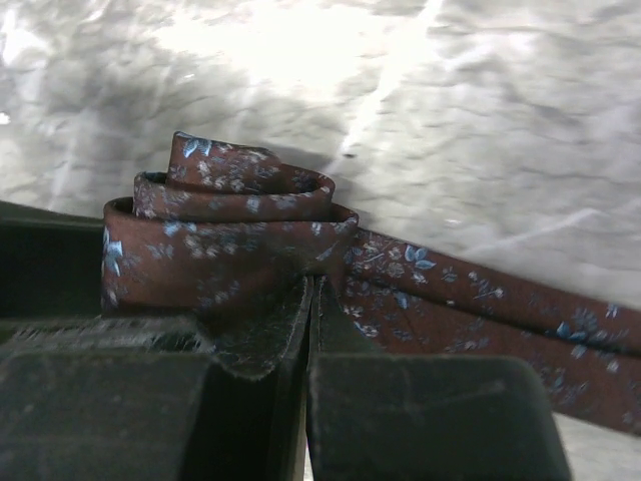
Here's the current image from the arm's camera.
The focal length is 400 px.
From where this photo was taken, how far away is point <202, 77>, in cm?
Close to 15.0 cm.
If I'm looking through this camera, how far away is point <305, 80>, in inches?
5.6 in.
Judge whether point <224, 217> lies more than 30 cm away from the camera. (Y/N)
N
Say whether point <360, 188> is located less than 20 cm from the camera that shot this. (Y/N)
Y
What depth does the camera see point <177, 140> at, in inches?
Roughly 4.8 in.
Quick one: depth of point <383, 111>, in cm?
Its depth is about 14.0 cm.
